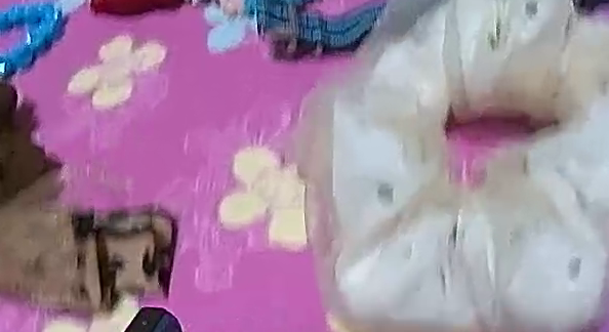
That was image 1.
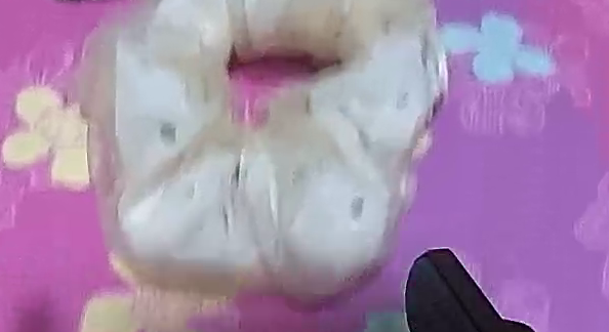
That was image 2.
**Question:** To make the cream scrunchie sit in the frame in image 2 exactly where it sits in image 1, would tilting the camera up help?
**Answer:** yes

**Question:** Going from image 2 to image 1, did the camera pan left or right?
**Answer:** left

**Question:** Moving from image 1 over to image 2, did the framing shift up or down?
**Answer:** down

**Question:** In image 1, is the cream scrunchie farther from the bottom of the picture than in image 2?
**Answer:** no

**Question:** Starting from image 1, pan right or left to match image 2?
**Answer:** right

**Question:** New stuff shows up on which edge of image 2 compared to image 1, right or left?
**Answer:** right

